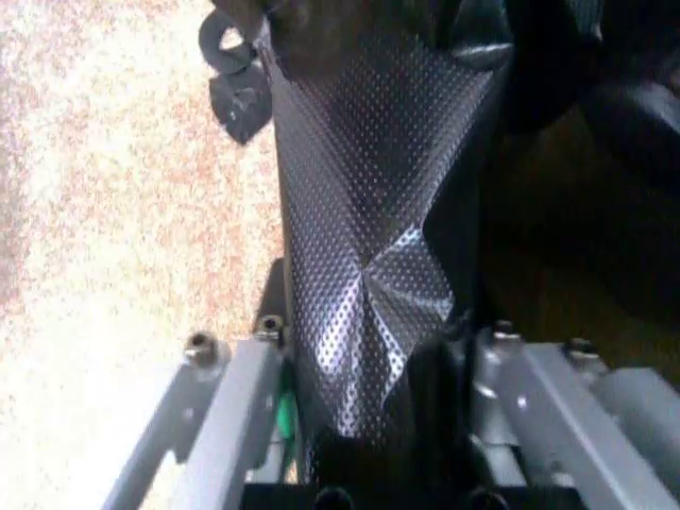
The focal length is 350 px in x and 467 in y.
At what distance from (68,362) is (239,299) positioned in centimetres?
14.9

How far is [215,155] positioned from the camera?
32.9cm

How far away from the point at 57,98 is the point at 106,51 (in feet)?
0.182

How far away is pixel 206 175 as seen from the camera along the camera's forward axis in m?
0.326

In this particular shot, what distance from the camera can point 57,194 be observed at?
0.308m

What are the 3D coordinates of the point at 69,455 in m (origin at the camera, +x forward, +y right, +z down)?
(0.283, -0.226, 0.123)

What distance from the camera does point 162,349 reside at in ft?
0.989

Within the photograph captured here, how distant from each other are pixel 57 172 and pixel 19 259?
6.6 cm

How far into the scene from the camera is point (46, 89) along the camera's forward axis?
319mm

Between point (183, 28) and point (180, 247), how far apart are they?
166mm

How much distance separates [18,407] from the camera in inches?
11.13

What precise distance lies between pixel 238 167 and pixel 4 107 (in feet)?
0.715

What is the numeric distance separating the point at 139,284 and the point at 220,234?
78mm

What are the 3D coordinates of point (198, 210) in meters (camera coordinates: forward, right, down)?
(0.320, -0.132, -0.034)

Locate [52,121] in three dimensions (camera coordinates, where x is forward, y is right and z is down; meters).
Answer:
(0.316, -0.269, -0.097)

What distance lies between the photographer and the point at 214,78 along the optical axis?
13.67 inches

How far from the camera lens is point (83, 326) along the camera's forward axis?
0.974 feet

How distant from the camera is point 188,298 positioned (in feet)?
1.015
